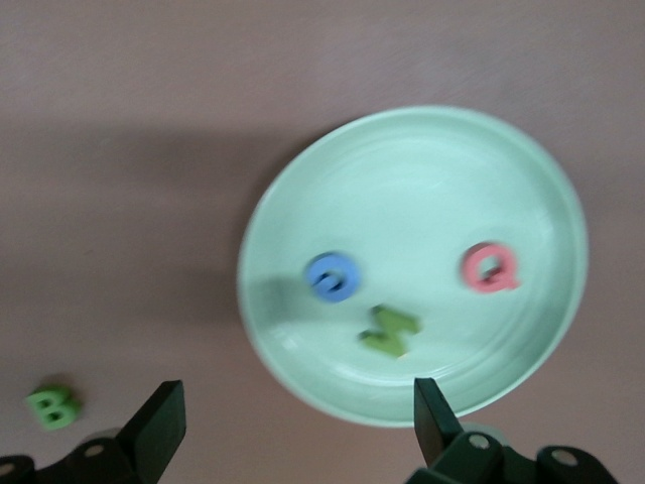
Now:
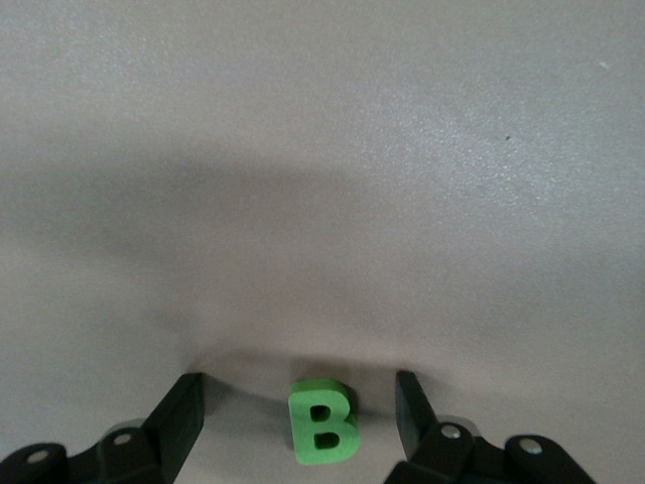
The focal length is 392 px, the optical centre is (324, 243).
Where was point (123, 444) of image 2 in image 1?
on the gripper
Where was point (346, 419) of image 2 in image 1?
[62, 404]
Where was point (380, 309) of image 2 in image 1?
[60, 345]
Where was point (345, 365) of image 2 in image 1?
[56, 376]
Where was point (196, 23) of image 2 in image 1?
out of view
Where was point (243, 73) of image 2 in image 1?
out of view
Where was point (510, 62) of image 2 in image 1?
[70, 213]
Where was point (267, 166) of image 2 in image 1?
out of view
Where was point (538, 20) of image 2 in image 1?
[75, 190]
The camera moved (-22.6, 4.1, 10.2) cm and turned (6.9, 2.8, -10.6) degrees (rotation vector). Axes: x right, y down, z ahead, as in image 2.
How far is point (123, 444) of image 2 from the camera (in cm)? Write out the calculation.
Match in image 1: it moves with the camera, so can't triangulate
Estimated depth ≈ 10.5 cm
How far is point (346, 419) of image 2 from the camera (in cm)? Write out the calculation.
Match in image 1: (62, 404)
Lens distortion: small
With the camera's turn undone = (62, 404) rotated by (-6.9, -2.8, 10.6) degrees = (-14, 410)
Shift in x = -14 − 346 = -360 px
Pixels from centre = -14 − 324 = -338 px
Depth = (focal length × move right − pixels from centre × move ahead) ÷ shift = (392 × (-22.6) − (-338) × 10.2) ÷ (-360) = (-8859.2 − (-3447.6)) ÷ (-360) = -5411.6 ÷ (-360) = 15.0 cm
